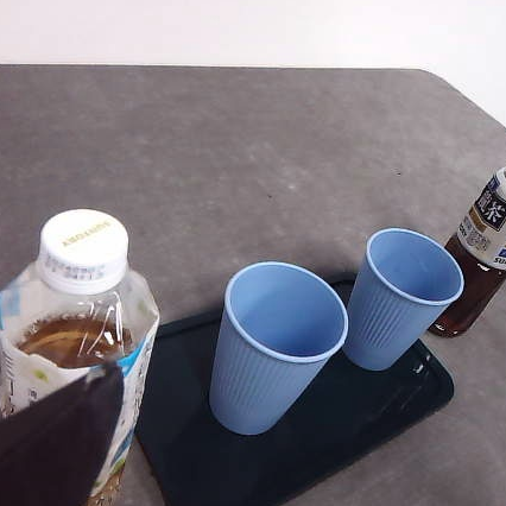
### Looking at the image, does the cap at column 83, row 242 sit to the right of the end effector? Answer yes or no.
no

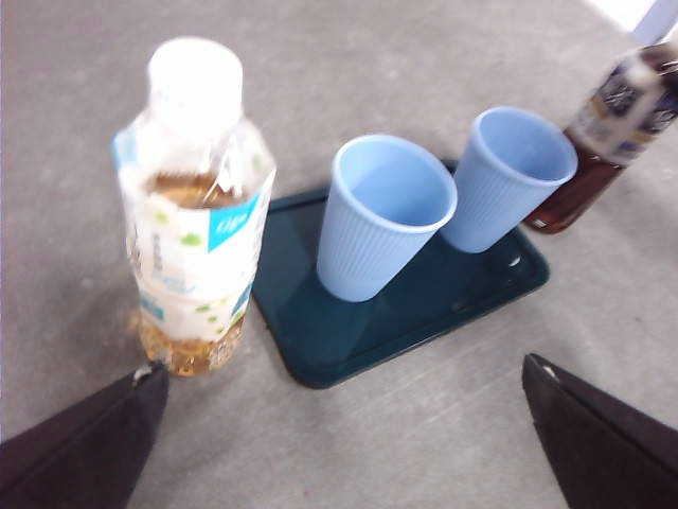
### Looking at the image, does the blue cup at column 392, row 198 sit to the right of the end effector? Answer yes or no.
yes

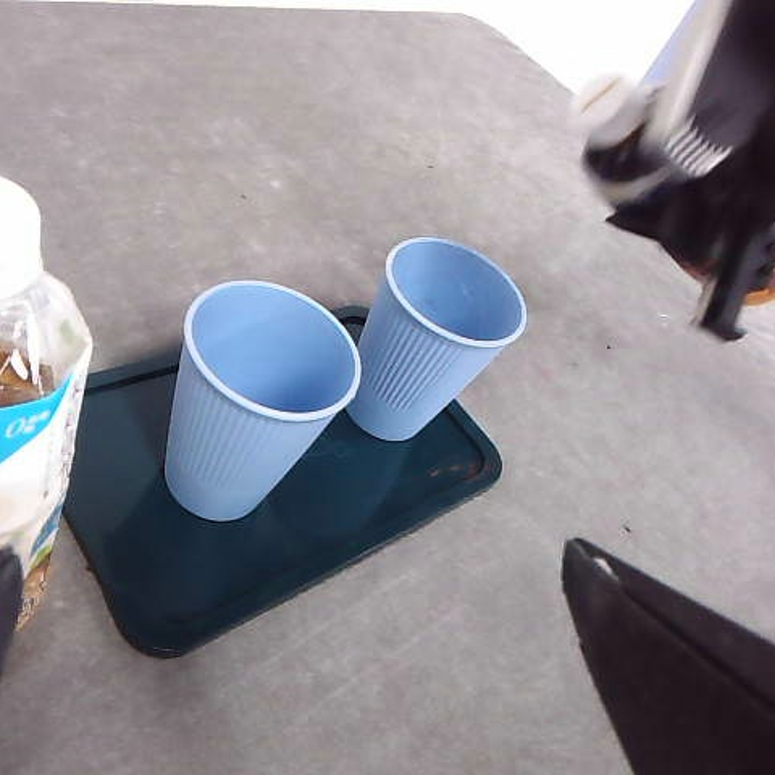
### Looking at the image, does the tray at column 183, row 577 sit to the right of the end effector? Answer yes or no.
no

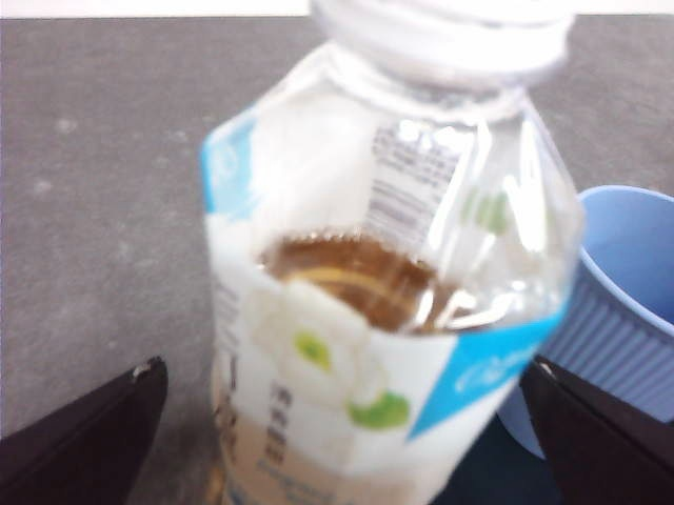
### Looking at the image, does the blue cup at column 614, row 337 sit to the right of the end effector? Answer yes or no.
yes

